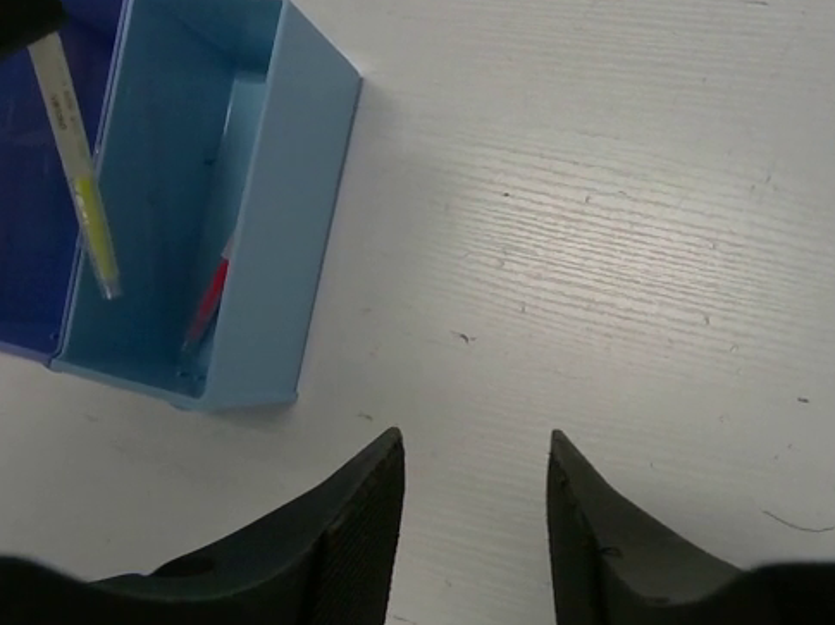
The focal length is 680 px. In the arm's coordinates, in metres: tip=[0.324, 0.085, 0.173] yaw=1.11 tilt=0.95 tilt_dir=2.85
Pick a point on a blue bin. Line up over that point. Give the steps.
Blue bin: at (229, 100)
Where the gripper would land: (573, 423)
Gap right in the picture: about -0.175 m
Gap up in the picture: about 0.163 m
Picture right, in the arm's axes = (cos(yaw), sin(yaw)) = (cos(1.11), sin(1.11)) = (0.445, 0.896)
Picture up, in the arm's axes = (-sin(yaw), cos(yaw)) = (-0.896, 0.445)
Move = gap right * picture right + gap up * picture up = -0.175 * (0.445, 0.896) + 0.163 * (-0.896, 0.445) = (-0.224, -0.084) m
New position = tip + move = (0.324, 0.085) + (-0.224, -0.084) = (0.100, 0.001) m
Distance to move = sqrt((-0.224)^2 + (-0.084)^2) = 0.239 m
Lined up already (within 0.02 m)? 0.239 >= 0.02, so no
